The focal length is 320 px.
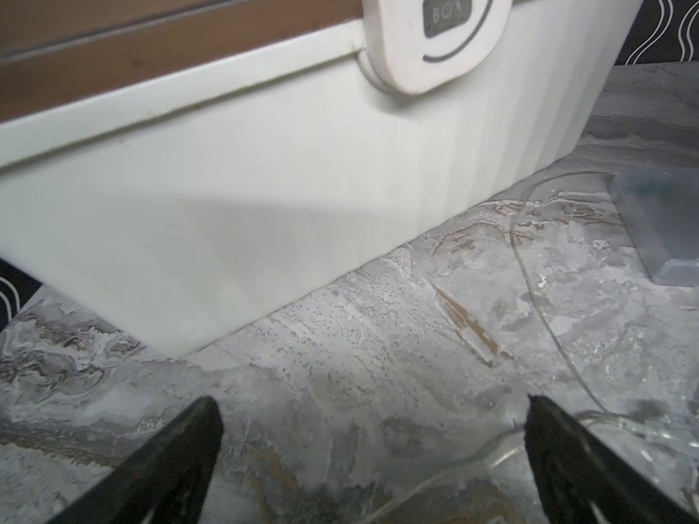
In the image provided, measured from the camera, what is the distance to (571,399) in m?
0.142

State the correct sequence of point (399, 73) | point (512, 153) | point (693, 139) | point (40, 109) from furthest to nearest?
point (693, 139) → point (512, 153) → point (399, 73) → point (40, 109)

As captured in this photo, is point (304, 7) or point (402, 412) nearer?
point (304, 7)

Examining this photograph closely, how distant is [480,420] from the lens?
145mm

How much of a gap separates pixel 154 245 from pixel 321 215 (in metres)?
0.063

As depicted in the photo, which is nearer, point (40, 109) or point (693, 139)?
point (40, 109)

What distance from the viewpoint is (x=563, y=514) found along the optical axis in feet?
0.261

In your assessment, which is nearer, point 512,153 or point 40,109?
point 40,109

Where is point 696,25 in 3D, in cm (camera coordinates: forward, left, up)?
(30.0, -37.9, 24.1)

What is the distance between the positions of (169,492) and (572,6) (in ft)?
0.719

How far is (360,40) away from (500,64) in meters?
0.074

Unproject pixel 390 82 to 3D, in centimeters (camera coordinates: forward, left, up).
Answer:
(10.3, -1.4, 5.7)

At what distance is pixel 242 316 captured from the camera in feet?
0.566

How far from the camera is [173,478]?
3.34 inches

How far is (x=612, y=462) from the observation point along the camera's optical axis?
0.066m

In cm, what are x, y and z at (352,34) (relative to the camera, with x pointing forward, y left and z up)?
(9.3, -0.1, 6.5)

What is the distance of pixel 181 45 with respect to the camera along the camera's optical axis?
0.261 ft

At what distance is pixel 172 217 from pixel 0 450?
16.4 cm

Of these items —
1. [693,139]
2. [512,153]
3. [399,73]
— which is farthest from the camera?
[693,139]

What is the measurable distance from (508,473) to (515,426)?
0.018 meters

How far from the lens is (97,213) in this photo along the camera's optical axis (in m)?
0.100

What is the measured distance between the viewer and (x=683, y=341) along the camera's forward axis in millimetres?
147
